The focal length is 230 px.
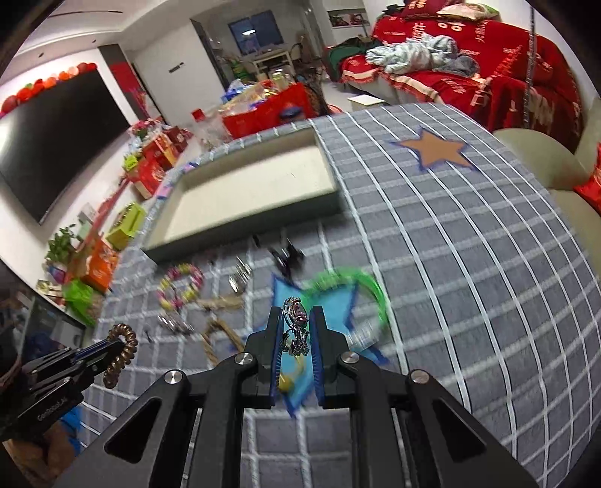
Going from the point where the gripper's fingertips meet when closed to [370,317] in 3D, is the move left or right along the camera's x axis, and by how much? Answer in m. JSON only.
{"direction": "right", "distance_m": 0.064}

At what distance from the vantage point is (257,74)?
4157mm

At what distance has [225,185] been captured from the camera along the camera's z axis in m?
0.387

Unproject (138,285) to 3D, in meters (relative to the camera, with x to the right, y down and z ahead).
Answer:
(-0.246, 0.045, 0.304)

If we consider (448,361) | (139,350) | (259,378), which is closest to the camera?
(259,378)

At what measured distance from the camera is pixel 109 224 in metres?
1.519

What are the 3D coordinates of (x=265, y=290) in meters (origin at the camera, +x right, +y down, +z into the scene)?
(-0.029, 0.034, 0.233)

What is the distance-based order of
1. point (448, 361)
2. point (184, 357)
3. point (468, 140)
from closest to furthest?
point (448, 361)
point (184, 357)
point (468, 140)

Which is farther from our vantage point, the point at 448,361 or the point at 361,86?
the point at 361,86

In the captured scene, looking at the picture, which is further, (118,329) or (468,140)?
(468,140)

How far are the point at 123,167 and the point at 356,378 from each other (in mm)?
3067

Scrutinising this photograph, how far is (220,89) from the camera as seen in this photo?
11.745 feet

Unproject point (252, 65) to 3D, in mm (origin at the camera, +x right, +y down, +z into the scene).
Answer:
(-1004, -4574, 4039)

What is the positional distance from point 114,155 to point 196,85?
2.636 metres

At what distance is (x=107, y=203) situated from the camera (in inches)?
62.13

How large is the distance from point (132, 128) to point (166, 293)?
331.6 centimetres

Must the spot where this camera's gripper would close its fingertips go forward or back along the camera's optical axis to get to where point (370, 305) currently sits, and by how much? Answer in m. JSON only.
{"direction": "forward", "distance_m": 0.062}

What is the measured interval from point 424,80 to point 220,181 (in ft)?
4.197

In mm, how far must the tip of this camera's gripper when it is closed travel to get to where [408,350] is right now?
102

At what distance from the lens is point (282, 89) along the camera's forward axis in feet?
3.214

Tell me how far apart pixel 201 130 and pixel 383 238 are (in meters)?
0.989

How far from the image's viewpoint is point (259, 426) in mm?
152

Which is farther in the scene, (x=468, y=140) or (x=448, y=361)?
(x=468, y=140)

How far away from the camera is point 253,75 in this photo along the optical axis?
430.2 cm

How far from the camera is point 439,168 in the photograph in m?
0.265

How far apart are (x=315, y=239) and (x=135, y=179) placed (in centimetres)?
231.6

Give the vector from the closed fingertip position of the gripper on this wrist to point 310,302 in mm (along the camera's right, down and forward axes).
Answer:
(14, 5, 81)
